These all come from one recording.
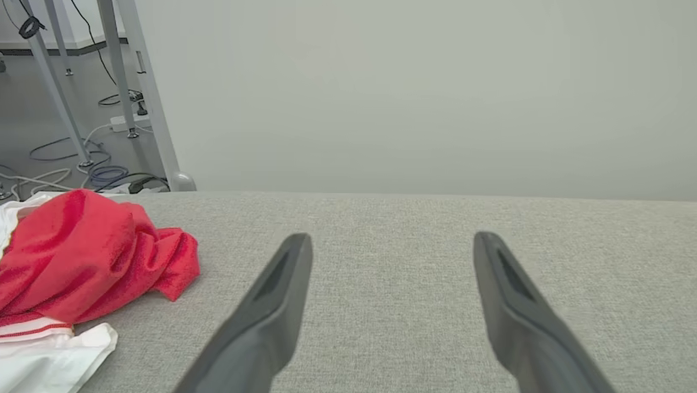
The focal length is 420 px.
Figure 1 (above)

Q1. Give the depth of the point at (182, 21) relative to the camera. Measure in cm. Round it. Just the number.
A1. 64

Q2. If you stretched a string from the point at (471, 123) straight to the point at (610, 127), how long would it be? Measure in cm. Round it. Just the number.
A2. 21

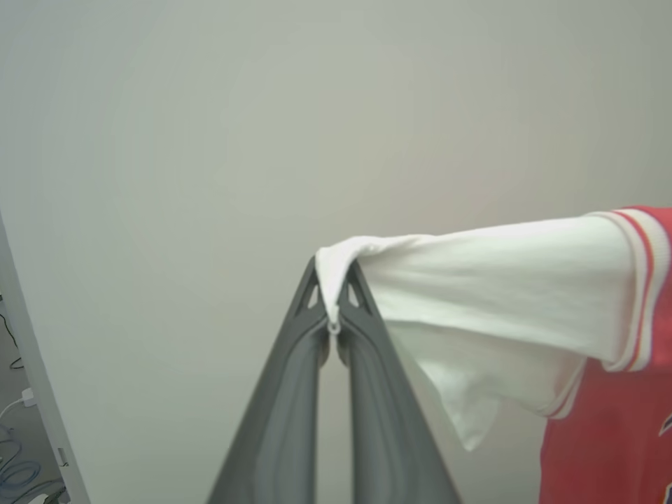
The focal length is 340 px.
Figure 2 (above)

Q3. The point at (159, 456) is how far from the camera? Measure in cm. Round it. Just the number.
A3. 48

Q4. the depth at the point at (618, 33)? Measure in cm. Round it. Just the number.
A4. 39

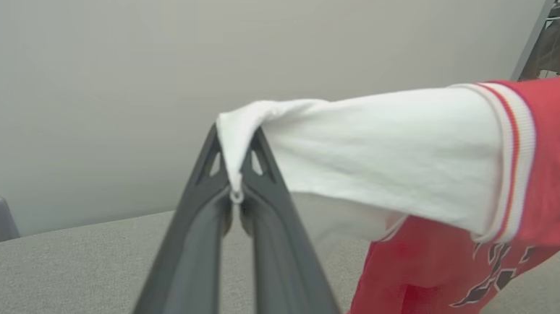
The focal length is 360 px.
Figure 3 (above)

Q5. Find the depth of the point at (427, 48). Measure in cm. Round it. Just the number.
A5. 78

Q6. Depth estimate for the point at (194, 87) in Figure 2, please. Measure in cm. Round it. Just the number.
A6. 34

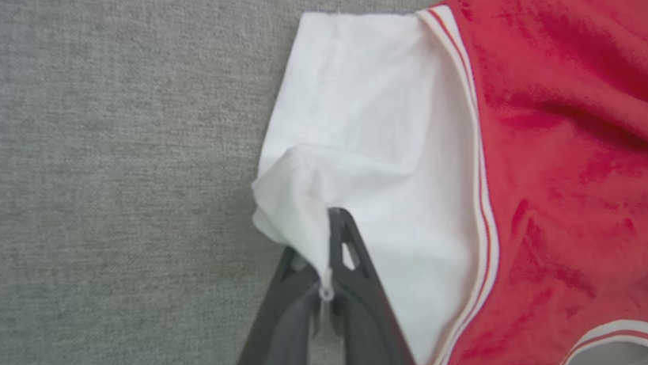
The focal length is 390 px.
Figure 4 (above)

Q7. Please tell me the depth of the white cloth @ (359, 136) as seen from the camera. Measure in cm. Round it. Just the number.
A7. 15

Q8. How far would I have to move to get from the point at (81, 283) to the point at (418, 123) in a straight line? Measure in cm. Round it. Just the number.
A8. 13

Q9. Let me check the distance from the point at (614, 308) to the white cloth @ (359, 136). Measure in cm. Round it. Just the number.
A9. 18

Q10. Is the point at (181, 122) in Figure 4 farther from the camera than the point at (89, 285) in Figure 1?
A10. No

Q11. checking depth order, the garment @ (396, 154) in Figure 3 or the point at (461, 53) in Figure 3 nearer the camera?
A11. garment @ (396, 154) in Figure 3

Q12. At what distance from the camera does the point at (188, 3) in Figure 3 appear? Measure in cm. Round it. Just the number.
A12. 56

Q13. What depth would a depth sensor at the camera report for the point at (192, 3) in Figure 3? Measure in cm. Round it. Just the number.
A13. 56

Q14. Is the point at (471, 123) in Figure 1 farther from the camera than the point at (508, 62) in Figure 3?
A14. No

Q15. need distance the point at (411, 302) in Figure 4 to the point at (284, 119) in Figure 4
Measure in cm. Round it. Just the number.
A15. 8

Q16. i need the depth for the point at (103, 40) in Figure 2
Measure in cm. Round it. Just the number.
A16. 31

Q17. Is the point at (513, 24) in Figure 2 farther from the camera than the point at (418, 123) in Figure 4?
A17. Yes

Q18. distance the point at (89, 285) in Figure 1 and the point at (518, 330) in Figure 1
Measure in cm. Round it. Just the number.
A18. 29

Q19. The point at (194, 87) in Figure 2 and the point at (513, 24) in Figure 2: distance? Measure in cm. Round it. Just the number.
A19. 36

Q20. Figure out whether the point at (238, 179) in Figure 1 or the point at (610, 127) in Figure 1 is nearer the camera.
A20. point at (610, 127) in Figure 1

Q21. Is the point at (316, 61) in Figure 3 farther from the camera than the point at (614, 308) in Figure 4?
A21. Yes

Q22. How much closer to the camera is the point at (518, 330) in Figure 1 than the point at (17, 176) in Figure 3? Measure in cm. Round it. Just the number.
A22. 59

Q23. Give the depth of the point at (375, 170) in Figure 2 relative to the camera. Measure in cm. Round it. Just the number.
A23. 41

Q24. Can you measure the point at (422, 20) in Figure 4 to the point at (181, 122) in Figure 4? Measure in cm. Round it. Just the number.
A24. 10

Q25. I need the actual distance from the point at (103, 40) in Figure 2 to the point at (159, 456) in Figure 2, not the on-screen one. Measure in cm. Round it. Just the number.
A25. 54

